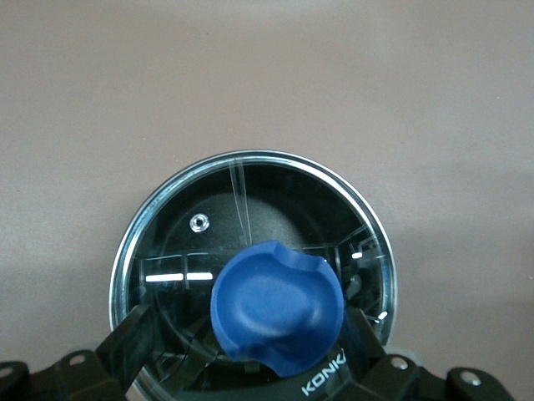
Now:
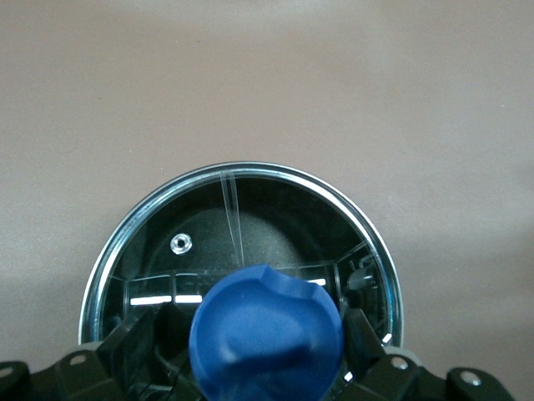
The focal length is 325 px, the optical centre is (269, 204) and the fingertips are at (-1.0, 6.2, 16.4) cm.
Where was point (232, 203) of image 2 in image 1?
[240, 189]
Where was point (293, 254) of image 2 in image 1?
[296, 236]
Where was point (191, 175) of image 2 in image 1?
[207, 161]
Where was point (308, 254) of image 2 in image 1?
[310, 237]
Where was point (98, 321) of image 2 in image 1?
[125, 290]
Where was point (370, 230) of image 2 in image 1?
[369, 215]
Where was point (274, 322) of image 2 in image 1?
[283, 291]
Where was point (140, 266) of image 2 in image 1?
[153, 246]
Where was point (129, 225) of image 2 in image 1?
[152, 206]
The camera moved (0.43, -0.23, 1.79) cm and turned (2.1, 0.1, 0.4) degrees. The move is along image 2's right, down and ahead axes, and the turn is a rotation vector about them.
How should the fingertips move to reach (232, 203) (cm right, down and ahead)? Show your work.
Same point in image 1: (240, 189)
Lens distortion: small
With the camera's turn undone = (240, 189) rotated by (-2.1, -0.1, -0.4) degrees = (239, 201)
Disparity in x = 239 - 232 = 7 px, too small to triangulate
Estimated depth ~ 23.1 cm
Right of the camera = (x - centre x) * depth / focal length = (232 - 269) * 23.1 / 325 = -2.6 cm
Down from the camera = (y - centre y) * depth / focal length = (203 - 204) * 23.1 / 325 = -0.1 cm
From the fingertips = (right, down, depth) - fingertips = (-2.6, -0.1, 23.1) - (-1.0, 6.2, 16.4) = (-1.6, -6.3, 6.7) cm
Between the fingers? no
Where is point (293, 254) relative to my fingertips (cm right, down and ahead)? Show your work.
Same point in image 1: (296, 236)
Lens distortion: small
With the camera's turn undone = (296, 236) rotated by (-2.1, -0.1, -0.4) degrees = (296, 248)
Disparity in y = 248 - 254 = -6 px, too small to triangulate
Estimated depth ~ 25.1 cm
Right of the camera = (x - centre x) * depth / focal length = (293 - 269) * 25.1 / 325 = 1.9 cm
Down from the camera = (y - centre y) * depth / focal length = (254 - 204) * 25.1 / 325 = 3.9 cm
From the fingertips = (right, down, depth) - fingertips = (1.9, 3.9, 25.1) - (-1.0, 6.2, 16.4) = (2.9, -2.3, 8.7) cm
Between the fingers? no
